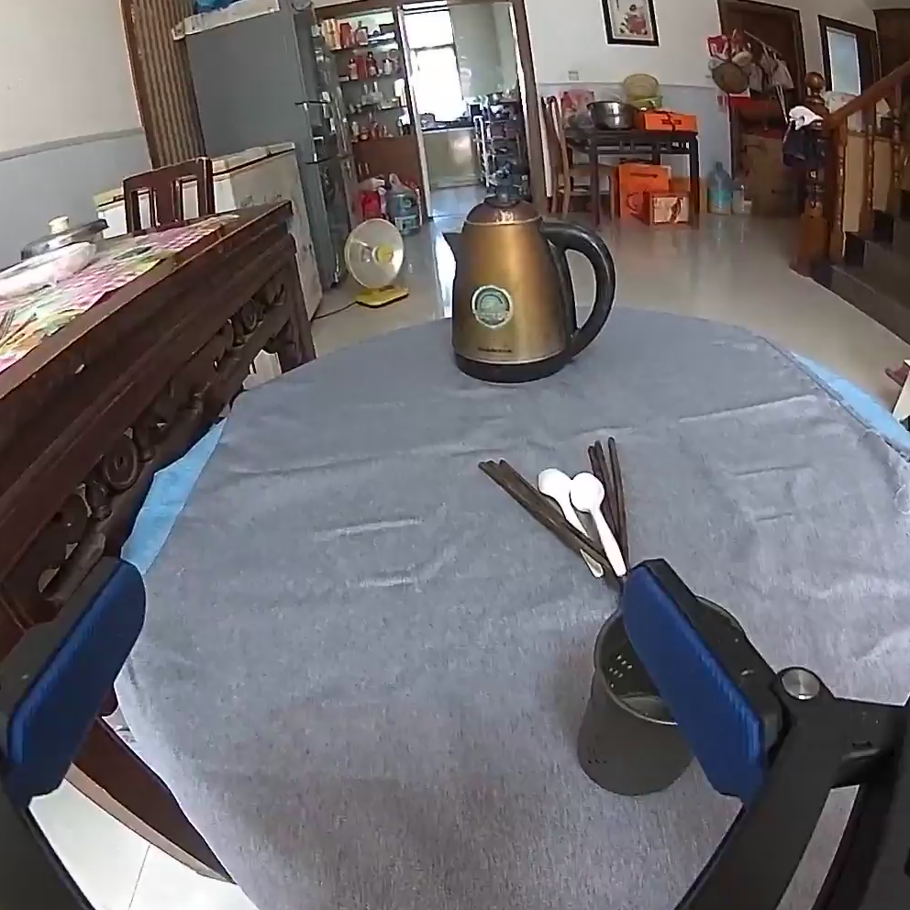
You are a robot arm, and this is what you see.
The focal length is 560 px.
To drag the dark utensil holder at (629, 727) away from the centre of the photo, which way should it be pulled, right or left?
Right.
With the camera held level facing north, which way from centre lies the dark utensil holder at (629, 727), west or east?
East.
